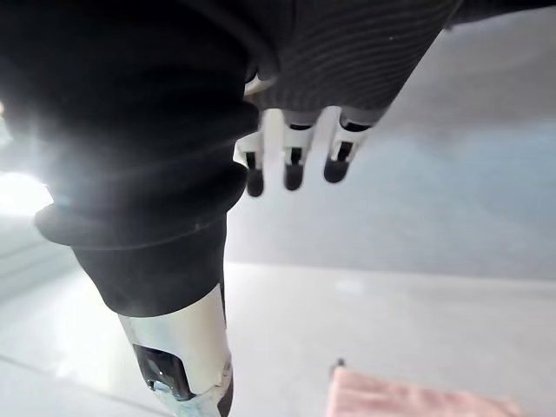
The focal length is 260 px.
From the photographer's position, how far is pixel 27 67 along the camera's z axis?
38 millimetres

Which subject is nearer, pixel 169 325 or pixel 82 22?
pixel 82 22

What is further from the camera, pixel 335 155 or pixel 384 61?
pixel 335 155

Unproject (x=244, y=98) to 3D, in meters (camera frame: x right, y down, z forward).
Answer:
(-0.007, -0.033, 0.072)

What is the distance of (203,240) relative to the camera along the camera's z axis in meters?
0.060

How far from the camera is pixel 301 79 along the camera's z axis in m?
0.068

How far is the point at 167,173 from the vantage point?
51 millimetres

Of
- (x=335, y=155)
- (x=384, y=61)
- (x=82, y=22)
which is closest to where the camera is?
(x=82, y=22)

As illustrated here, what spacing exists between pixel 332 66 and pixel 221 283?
0.064 m

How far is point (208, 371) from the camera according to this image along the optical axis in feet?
0.252

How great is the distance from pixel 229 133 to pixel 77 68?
0.026 m

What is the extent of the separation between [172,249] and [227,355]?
1.81 inches

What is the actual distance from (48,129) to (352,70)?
0.064 meters

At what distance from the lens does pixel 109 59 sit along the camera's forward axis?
40 millimetres

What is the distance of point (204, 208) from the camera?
0.056m

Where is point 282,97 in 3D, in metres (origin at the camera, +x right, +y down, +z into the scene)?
(0.004, -0.035, 0.075)

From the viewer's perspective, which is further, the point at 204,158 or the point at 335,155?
the point at 335,155

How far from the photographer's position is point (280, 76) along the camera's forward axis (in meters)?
0.067

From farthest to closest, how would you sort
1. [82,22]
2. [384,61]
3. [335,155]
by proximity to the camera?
1. [335,155]
2. [384,61]
3. [82,22]

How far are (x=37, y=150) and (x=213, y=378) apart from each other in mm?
72

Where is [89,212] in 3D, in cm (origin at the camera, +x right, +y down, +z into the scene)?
(-3.5, -0.1, 5.1)

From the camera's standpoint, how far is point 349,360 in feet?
2.006

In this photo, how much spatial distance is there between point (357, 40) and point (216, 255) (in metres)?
0.059
